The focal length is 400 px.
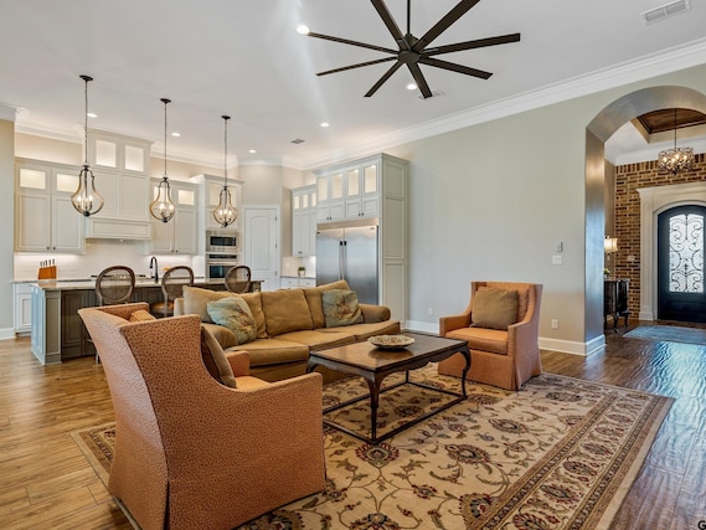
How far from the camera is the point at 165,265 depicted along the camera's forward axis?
774 cm

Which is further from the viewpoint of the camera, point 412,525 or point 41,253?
point 41,253

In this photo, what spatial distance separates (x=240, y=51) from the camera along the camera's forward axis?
4.01 m

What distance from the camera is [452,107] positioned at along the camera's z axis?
552 centimetres

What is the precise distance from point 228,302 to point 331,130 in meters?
4.15

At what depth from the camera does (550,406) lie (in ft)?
10.1

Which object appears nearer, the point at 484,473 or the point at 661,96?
the point at 484,473

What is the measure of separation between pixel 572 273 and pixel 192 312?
4.25m

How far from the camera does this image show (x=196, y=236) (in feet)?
25.5

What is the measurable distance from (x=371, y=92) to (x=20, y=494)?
3.86 m

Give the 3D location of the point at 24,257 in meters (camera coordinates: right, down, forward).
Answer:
(-5.11, -0.11, 6.16)

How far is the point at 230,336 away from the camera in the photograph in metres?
3.03

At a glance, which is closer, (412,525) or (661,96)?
(412,525)

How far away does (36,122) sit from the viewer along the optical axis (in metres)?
6.09

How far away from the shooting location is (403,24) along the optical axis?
11.8ft

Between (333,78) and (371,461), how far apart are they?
13.4ft

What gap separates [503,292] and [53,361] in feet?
16.0

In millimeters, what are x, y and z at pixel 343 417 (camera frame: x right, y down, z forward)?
(-72, 1101, 2871)

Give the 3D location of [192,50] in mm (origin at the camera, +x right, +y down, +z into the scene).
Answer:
(-1612, -2160, 4000)

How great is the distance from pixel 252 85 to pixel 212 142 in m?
2.70

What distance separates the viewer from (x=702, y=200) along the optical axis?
686 centimetres

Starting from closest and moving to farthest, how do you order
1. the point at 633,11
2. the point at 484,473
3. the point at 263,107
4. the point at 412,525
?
1. the point at 412,525
2. the point at 484,473
3. the point at 633,11
4. the point at 263,107

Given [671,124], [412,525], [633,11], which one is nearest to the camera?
[412,525]
